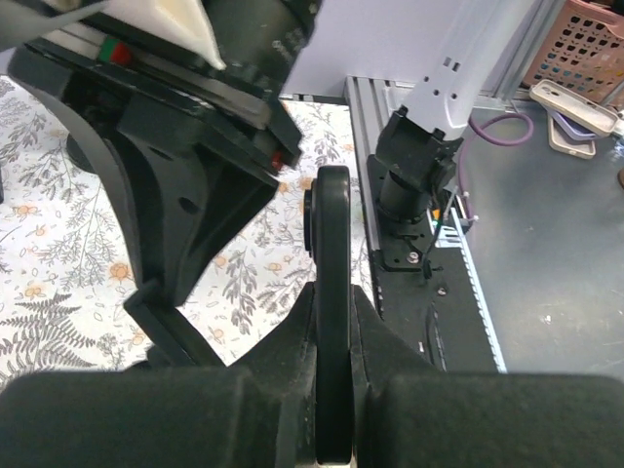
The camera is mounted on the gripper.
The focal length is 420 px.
Query: I'm trying to figure out if the surface at (378,153) or the surface at (18,173) is closer to the camera. Which?
Result: The surface at (378,153).
Query: The surface at (413,335) closer than the surface at (228,33)? True or false?
Result: False.
Query: How far would I have to move to get from the surface at (415,260) to the surface at (228,33) in a straight line?
Result: 40.5 centimetres.
